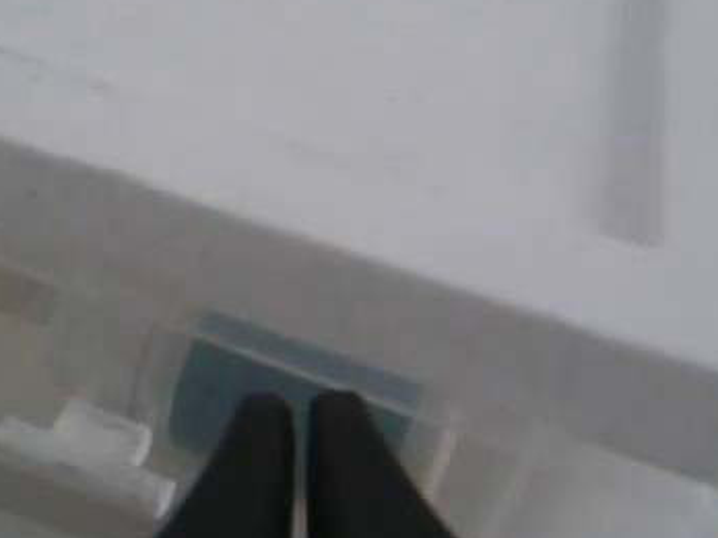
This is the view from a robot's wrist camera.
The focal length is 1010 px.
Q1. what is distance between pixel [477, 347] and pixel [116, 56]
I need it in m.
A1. 0.069

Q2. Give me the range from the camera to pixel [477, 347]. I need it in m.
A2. 0.123

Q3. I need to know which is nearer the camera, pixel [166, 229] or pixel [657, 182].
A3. pixel [166, 229]

